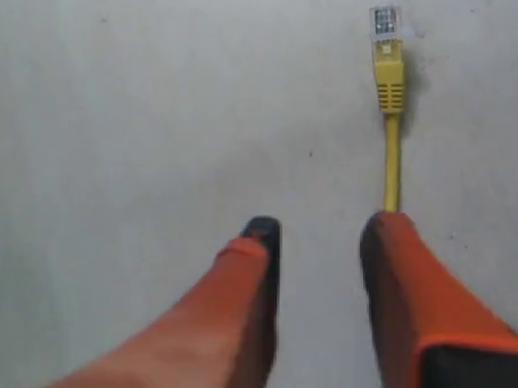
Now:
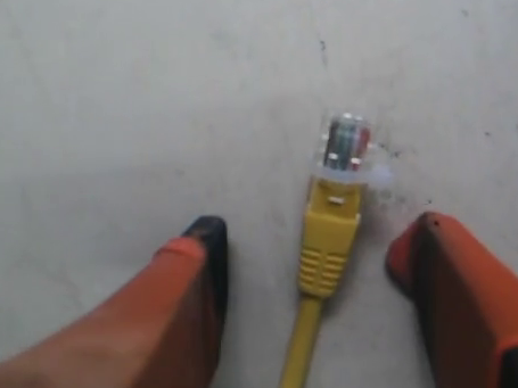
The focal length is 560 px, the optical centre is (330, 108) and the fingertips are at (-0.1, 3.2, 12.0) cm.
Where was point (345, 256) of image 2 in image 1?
[401, 85]
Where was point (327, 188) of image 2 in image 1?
[381, 45]
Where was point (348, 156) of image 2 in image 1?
[387, 24]
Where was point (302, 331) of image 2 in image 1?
[391, 141]
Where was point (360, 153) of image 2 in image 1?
[393, 21]
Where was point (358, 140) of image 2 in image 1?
[390, 15]
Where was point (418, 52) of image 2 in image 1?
out of view
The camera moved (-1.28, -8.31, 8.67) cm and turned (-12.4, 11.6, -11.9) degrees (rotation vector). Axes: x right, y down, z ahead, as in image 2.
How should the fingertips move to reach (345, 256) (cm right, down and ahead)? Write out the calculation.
In image 1: (401, 85)
Lens distortion: small
Corrected for the turn = (401, 85) rotated by (12.4, -11.6, 11.9) degrees = (304, -35)
Disparity in y = -35 - 256 = -291 px
Pixels from centre = -35 - 108 = -143 px
Depth = (focal length * move down - pixels from centre * move ahead) / disparity = (560 * (-8.31) - (-143) * 8.67) / (-291) = (-4653.6 - (-1239.81)) / (-291) = -3413.79 / (-291) = 11.7 cm
Right of the camera = (x - centre x) * depth / focal length = (345 - 330) * 11.7 / 560 = 0.3 cm
Down from the camera = (y - centre y) * depth / focal length = (256 - 108) * 11.7 / 560 = 3.1 cm
From the fingertips = (right, down, depth) - fingertips = (0.3, 3.1, 11.7) - (-0.1, 3.2, 12.0) = (0.4, -0.1, -0.3) cm
If I closed now, would that point be between the fingertips? yes
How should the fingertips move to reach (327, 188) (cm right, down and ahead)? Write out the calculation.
In image 1: (381, 45)
Lens distortion: small
Corrected for the turn = (381, 45) rotated by (12.4, -11.6, 11.9) degrees = (293, -82)
Disparity in y = -82 - 188 = -270 px
Pixels from centre = -82 - 108 = -190 px
Depth = (focal length * move down - pixels from centre * move ahead) / disparity = (560 * (-8.31) - (-190) * 8.67) / (-270) = (-4653.6 - (-1647.3)) / (-270) = -3006.3 / (-270) = 11.1 cm
Right of the camera = (x - centre x) * depth / focal length = (327 - 330) * 11.1 / 560 = -0.1 cm
Down from the camera = (y - centre y) * depth / focal length = (188 - 108) * 11.1 / 560 = 1.6 cm
From the fingertips = (right, down, depth) - fingertips = (-0.1, 1.6, 11.1) - (-0.1, 3.2, 12.0) = (0.0, -1.6, -0.9) cm
If I closed now, would that point be between the fingertips? no
